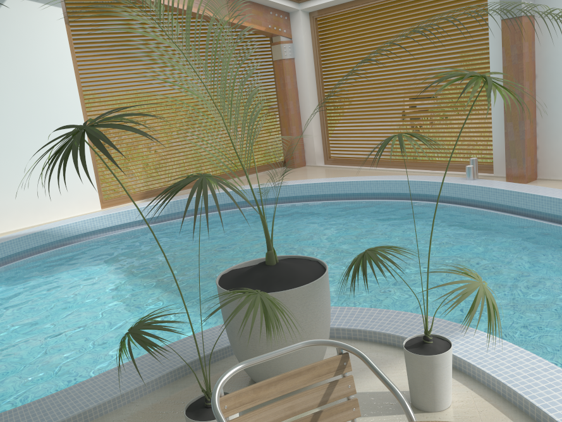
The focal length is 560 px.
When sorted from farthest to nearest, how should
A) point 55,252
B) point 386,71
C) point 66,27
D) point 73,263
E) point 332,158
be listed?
point 332,158
point 386,71
point 66,27
point 55,252
point 73,263

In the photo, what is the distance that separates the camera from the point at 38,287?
6.58 m

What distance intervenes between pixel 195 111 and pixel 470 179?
34.1ft

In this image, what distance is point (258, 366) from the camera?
3.13 metres

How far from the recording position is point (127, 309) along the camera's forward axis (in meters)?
5.52

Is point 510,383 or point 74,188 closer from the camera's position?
point 510,383

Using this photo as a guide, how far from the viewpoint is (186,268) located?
6.61m

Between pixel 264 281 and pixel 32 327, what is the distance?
3.29 m

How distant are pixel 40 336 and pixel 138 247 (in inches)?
110

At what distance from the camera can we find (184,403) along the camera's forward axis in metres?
3.21

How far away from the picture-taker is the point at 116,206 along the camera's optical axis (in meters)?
9.61

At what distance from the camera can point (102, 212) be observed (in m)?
8.93

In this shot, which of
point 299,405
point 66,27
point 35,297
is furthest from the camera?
point 66,27

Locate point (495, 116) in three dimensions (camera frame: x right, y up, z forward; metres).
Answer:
(3.11, 1.37, 8.11)

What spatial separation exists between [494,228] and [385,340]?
12.0ft

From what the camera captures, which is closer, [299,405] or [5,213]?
[299,405]

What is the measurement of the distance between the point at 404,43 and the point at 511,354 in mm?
7543

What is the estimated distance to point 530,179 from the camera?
25.3ft

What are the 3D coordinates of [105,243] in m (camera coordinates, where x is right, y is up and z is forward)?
(-2.60, -0.48, 8.32)

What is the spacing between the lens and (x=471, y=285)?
2512mm

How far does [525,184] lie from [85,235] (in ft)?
21.0

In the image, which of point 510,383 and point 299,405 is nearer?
point 299,405

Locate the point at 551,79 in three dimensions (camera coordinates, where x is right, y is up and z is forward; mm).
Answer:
(3557, 1728, 7364)
